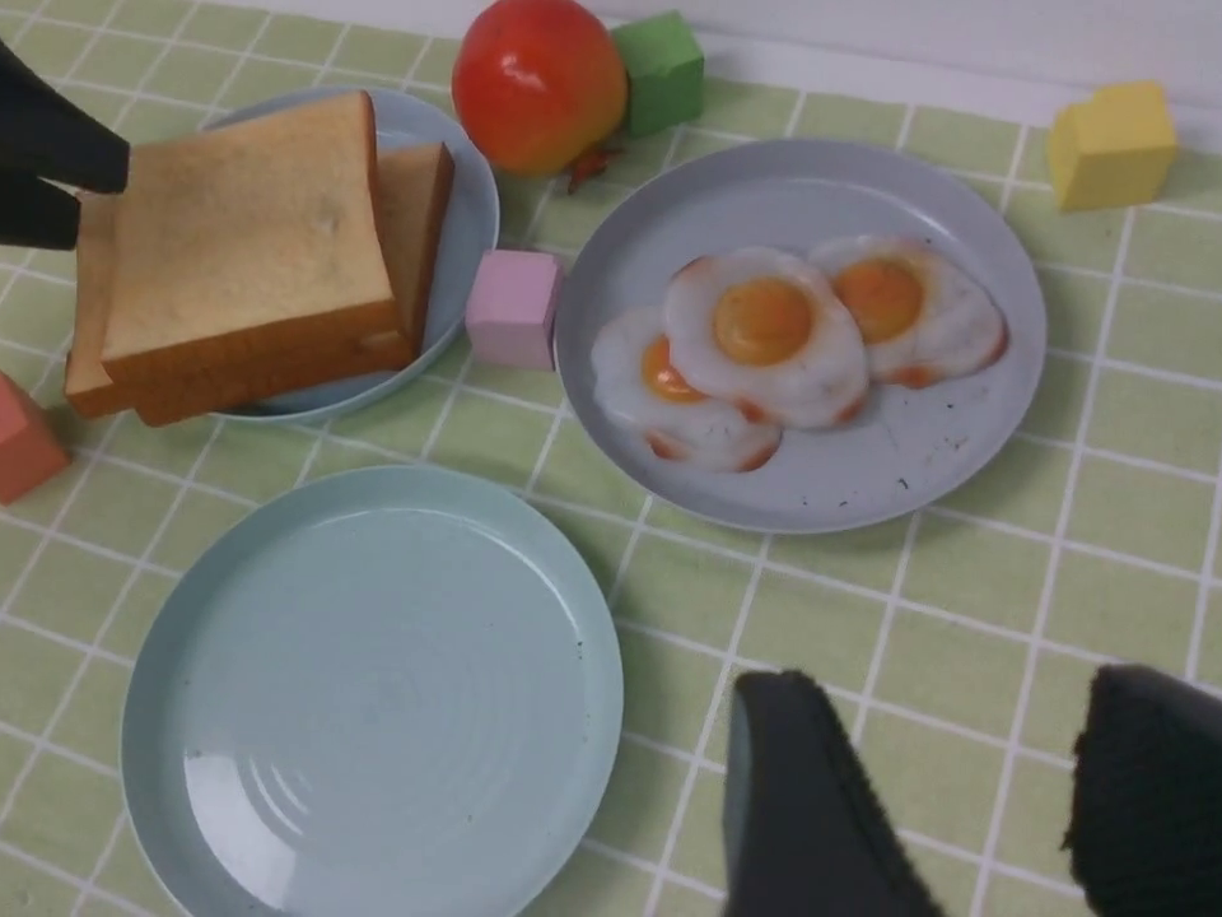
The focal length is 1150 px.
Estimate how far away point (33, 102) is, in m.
0.42
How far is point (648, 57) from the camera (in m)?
0.52
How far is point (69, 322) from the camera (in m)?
0.56
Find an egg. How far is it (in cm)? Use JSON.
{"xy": [923, 310], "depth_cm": 46.1}
